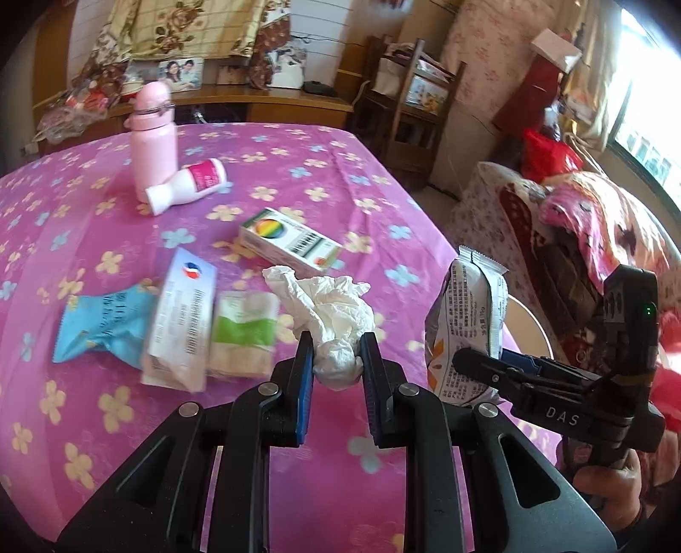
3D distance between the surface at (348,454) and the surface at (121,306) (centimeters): 22.6
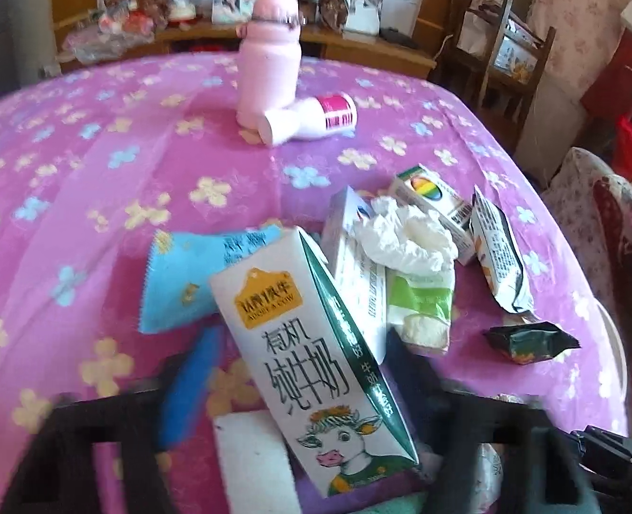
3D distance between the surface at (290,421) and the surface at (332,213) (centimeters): 14.0
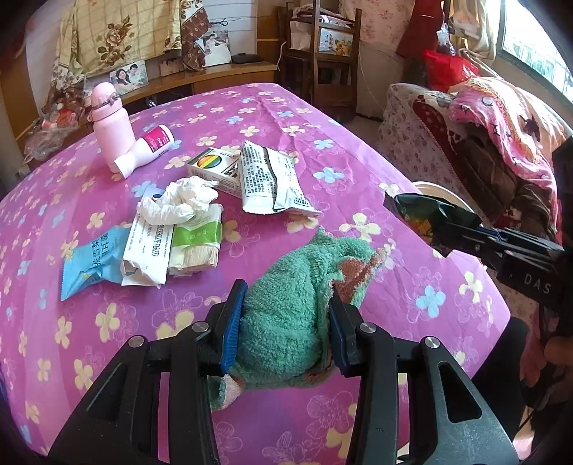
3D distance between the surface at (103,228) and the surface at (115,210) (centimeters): 3.3
